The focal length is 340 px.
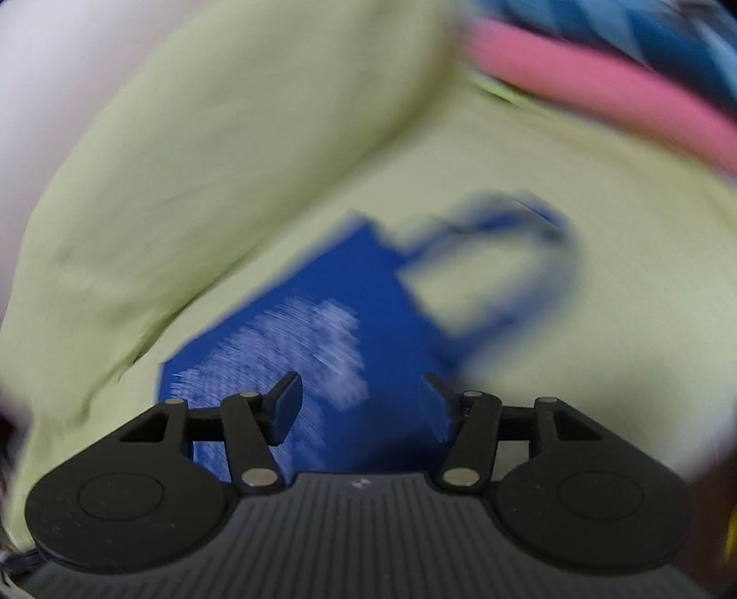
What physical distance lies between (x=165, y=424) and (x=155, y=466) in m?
0.026

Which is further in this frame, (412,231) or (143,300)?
(143,300)

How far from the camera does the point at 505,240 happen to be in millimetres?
274

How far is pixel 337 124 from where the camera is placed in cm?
49.6

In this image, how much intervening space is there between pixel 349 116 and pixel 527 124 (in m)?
0.272

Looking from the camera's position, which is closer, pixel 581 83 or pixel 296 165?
pixel 581 83

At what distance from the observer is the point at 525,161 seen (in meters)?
0.334

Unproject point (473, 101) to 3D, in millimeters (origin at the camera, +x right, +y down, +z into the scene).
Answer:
(203, -355, 522)

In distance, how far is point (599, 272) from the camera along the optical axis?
19.9cm

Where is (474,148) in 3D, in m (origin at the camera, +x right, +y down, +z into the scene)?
(0.153, -0.204, 0.417)

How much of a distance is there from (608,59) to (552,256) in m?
0.266

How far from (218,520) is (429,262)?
29.0 centimetres

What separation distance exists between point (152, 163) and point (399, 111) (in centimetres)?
43.5

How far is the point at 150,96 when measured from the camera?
42.6 cm

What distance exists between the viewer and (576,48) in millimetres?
273

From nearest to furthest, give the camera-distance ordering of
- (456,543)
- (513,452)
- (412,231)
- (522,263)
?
1. (456,543)
2. (513,452)
3. (522,263)
4. (412,231)

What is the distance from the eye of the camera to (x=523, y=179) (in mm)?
315

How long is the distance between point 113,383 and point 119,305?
29.8 cm

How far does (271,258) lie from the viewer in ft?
1.869

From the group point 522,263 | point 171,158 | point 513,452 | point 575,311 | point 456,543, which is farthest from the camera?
point 171,158

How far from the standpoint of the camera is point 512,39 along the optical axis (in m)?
0.371

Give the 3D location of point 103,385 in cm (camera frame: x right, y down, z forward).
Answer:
(-76.8, 25.9, 78.8)

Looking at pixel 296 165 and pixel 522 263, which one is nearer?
pixel 522 263
